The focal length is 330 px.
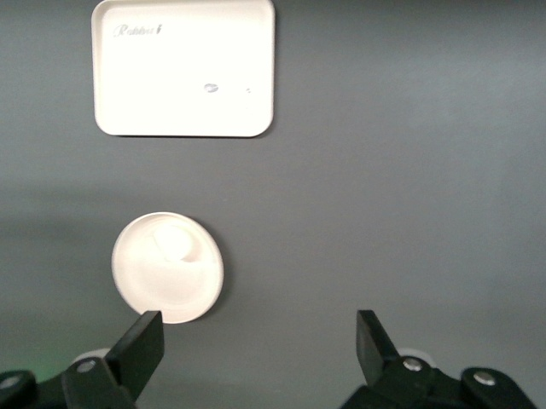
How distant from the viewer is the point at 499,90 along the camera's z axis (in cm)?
48.9

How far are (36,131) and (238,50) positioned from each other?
396 millimetres

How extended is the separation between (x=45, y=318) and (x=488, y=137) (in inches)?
33.36

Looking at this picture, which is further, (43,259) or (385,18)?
(43,259)

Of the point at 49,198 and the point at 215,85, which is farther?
the point at 49,198

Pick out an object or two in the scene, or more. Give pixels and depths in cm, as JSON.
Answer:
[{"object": "plate", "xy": [194, 294], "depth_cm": 58.3}, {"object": "tray", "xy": [183, 67], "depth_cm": 54.2}, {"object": "bun", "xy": [175, 241], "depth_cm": 57.4}]

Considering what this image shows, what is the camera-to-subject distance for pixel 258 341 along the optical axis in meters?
0.59

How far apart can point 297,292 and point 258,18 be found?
17.79 inches

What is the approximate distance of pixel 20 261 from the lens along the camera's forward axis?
2.059ft

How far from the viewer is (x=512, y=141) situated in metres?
0.49

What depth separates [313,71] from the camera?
0.52 m

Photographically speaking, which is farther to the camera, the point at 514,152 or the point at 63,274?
the point at 63,274

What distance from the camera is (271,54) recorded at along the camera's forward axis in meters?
0.52

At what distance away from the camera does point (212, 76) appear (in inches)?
21.14

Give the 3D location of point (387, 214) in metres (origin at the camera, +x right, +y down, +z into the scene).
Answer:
(0.181, 0.014, 0.531)

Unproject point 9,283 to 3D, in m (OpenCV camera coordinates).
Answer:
(-0.516, 0.151, 0.636)

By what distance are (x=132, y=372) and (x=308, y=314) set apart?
0.48 meters

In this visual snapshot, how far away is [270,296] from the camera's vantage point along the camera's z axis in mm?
573
